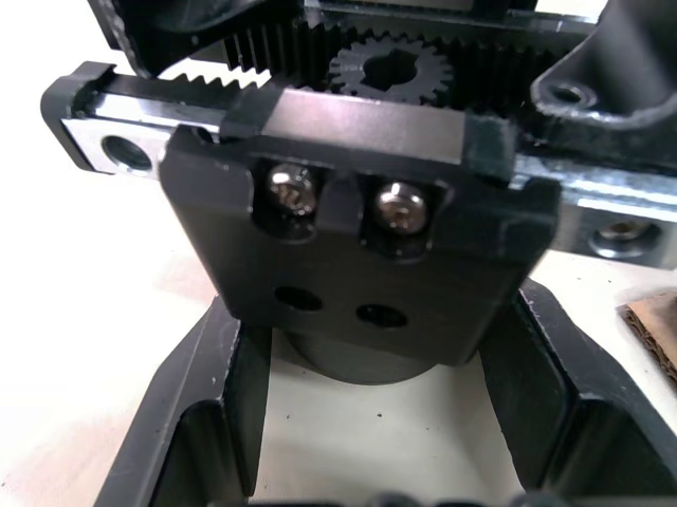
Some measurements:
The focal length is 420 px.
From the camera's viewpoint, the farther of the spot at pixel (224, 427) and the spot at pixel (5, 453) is the spot at pixel (5, 453).
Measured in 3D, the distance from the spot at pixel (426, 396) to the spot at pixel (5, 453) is 88 millimeters.
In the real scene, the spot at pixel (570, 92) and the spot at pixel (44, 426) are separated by 112 millimeters, point to point.
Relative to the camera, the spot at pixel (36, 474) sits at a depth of 81 millimeters.
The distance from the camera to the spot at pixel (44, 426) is 87 millimeters.
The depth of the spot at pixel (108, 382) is 91 millimeters.
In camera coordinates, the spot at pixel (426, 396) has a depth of 89 millimeters.
